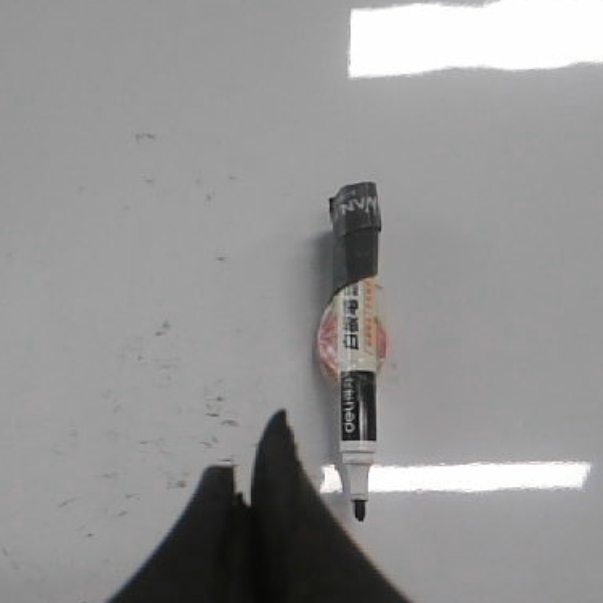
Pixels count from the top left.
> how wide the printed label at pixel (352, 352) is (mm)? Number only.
15
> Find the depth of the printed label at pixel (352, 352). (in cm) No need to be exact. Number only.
31
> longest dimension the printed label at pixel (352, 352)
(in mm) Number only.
34
